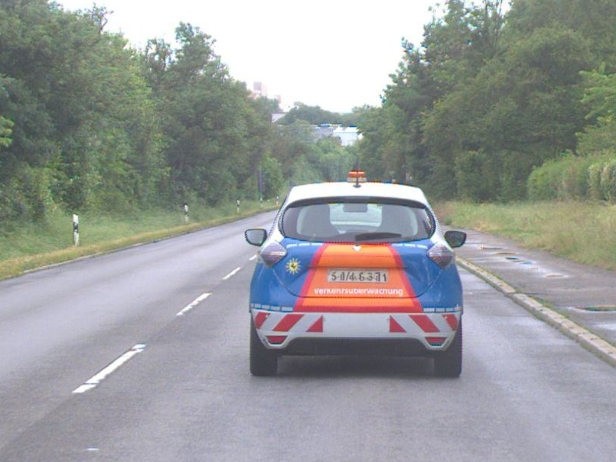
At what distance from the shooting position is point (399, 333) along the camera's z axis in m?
19.8

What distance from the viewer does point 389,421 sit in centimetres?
1683

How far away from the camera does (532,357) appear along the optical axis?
23419 mm

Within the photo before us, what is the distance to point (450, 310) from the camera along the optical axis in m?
19.8

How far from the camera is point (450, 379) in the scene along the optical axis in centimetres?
2003

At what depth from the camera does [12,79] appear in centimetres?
6266

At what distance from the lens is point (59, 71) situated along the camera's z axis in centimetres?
7524

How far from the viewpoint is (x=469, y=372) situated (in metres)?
19.9

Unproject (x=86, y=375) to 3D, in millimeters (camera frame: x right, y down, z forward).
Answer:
(-1749, 1140, 20758)

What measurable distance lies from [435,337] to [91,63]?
5648 cm

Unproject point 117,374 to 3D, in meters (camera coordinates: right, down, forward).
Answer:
(-1.50, 1.12, 20.68)

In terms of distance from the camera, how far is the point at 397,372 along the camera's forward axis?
2089 centimetres

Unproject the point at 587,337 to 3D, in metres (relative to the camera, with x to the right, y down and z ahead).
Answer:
(2.80, 1.06, 26.21)
